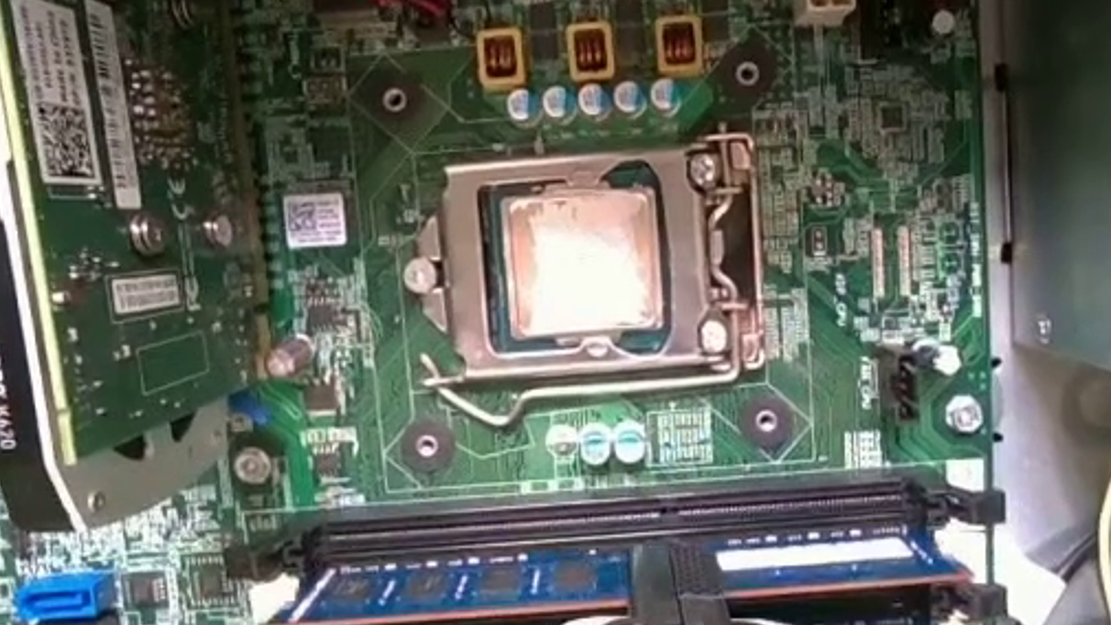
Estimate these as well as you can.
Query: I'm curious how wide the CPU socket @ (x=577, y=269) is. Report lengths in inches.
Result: 2 inches.
